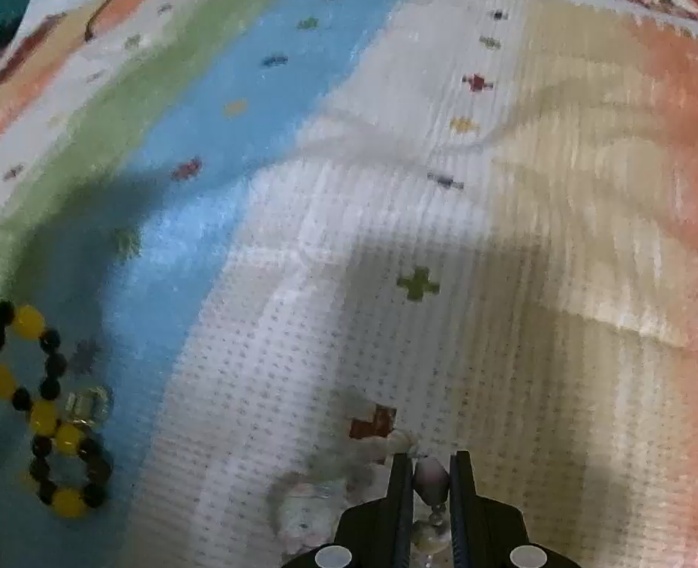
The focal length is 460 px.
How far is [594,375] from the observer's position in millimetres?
146

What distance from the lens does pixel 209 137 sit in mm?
257

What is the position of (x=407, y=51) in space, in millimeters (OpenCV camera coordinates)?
(33, -163, 292)

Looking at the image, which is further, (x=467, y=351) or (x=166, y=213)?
(x=166, y=213)

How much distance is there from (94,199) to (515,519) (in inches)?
10.54

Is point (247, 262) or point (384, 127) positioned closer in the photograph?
point (247, 262)

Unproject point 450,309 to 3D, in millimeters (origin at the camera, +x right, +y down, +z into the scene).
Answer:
(37, 9, 168)

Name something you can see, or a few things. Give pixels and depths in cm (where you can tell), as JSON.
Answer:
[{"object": "pale pastel bead bracelet", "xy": [431, 474]}, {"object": "cloth", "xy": [308, 509], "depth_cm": 13.5}, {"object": "small clear ring", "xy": [89, 405]}]

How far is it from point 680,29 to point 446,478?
1.615 ft

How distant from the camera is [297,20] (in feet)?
1.122

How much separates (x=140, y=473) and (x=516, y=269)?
165 millimetres

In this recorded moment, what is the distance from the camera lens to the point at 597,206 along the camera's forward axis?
189mm

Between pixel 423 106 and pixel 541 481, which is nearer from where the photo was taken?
pixel 541 481

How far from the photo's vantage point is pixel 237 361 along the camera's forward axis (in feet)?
0.553

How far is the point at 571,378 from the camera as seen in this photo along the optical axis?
0.147 metres

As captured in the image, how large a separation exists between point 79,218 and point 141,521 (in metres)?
0.177

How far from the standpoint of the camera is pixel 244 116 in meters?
0.265

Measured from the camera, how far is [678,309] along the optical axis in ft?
0.510
